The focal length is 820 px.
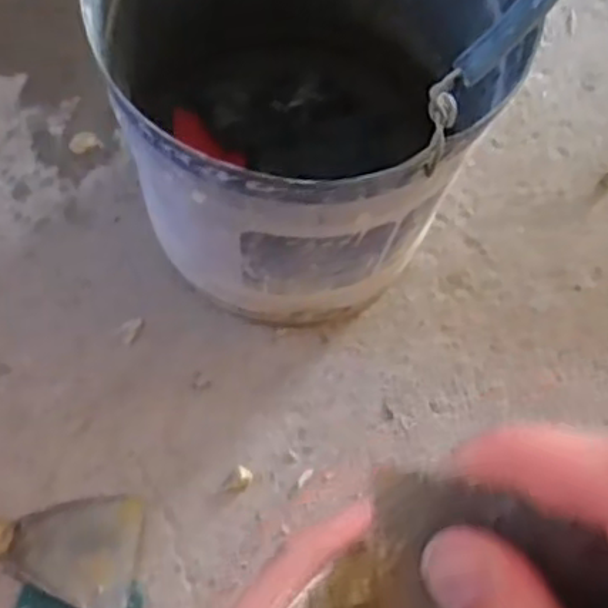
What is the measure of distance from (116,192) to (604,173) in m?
0.484

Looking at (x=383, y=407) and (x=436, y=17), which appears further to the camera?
(x=383, y=407)

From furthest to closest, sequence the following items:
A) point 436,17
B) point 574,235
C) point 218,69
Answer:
point 574,235, point 218,69, point 436,17

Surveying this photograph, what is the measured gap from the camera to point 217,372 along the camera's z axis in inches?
29.08

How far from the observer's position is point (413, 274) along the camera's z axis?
0.777 metres

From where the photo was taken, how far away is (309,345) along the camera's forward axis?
0.755m

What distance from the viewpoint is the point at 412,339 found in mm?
760

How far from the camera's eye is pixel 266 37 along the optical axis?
0.718m

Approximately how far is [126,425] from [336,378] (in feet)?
0.630

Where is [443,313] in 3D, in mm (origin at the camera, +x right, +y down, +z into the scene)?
(129, 7, 772)

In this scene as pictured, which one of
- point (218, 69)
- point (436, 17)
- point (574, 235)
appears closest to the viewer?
point (436, 17)

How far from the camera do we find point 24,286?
75.0 cm

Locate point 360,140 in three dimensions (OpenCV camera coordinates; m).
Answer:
(0.056, -0.164, 0.805)

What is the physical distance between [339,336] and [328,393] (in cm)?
5.3

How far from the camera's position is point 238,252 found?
56.3 cm

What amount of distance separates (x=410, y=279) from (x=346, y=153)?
14.5 centimetres

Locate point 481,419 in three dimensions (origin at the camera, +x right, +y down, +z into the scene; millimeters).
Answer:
(157, 100, 741)

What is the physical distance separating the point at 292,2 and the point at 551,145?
0.313 meters

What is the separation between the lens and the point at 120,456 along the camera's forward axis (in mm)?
710

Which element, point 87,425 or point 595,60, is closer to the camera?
point 87,425

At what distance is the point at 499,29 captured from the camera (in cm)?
38.3
